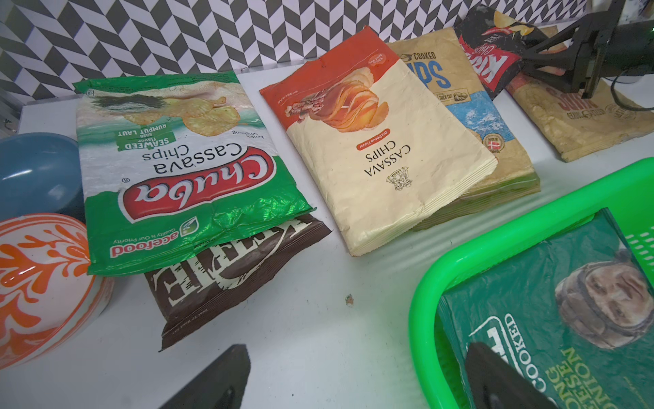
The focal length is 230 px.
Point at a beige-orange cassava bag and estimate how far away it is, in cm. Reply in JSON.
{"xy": [393, 158], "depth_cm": 29.4}
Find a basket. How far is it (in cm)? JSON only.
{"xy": [518, 233], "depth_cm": 18.7}
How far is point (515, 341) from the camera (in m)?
0.209
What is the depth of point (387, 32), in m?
0.437
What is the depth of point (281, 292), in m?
0.254
